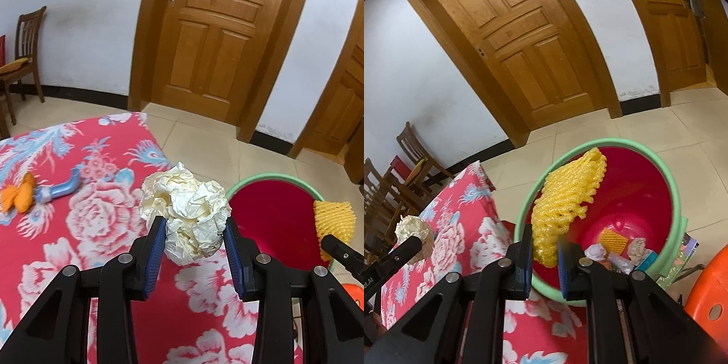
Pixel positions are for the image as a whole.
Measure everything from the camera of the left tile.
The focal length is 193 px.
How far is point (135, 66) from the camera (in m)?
1.154
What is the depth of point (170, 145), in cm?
122.2
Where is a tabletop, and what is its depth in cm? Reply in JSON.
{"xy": [83, 226], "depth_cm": 19.2}
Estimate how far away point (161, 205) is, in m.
0.122
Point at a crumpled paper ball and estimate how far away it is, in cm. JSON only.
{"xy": [188, 211], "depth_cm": 11.1}
